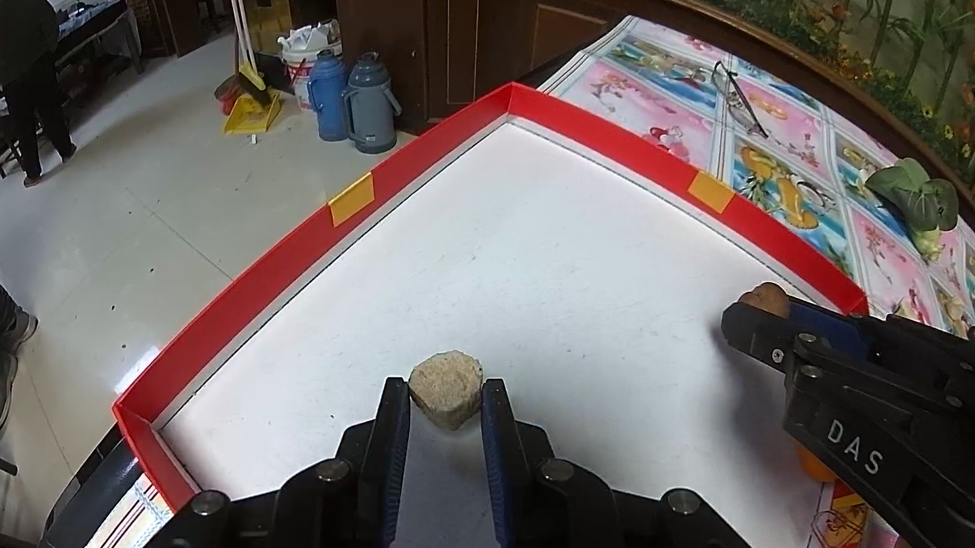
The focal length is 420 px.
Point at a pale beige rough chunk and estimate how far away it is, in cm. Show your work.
Location: (447, 381)
Endpoints: (422, 410), (477, 360)
Span in pixels = sqrt((477 - 422)^2 + (410 - 360)^2) = 74 px
Physical span ≈ 2.2 cm
Distance from the camera = focal length * physical span / span in pixels = 420 * 2.2 / 74 = 12.5 cm
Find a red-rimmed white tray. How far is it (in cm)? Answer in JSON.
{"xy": [530, 238], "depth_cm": 18.3}
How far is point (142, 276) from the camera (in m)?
1.120
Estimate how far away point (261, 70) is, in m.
1.651
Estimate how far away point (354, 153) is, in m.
1.463
